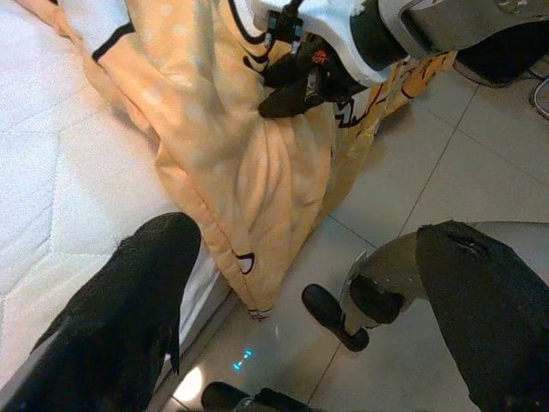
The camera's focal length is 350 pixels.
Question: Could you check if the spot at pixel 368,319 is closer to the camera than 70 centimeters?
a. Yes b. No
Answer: a

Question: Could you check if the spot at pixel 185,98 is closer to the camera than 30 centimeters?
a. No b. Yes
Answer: b

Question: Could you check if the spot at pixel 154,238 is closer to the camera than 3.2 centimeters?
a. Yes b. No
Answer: b

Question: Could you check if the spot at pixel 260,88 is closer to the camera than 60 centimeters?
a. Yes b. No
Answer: a

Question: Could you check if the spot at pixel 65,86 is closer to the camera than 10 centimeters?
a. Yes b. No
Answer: b

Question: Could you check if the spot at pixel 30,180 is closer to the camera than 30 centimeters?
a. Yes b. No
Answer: a

